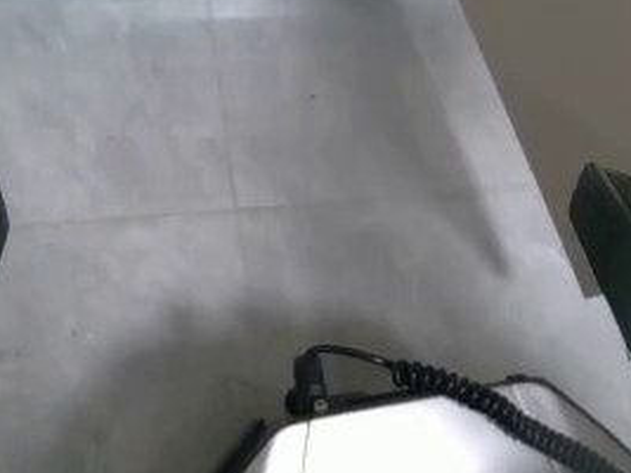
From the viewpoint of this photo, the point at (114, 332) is 29.2 in away.
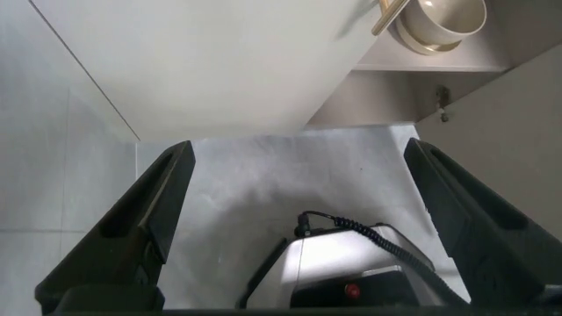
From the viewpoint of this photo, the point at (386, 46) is 19.9 in away.
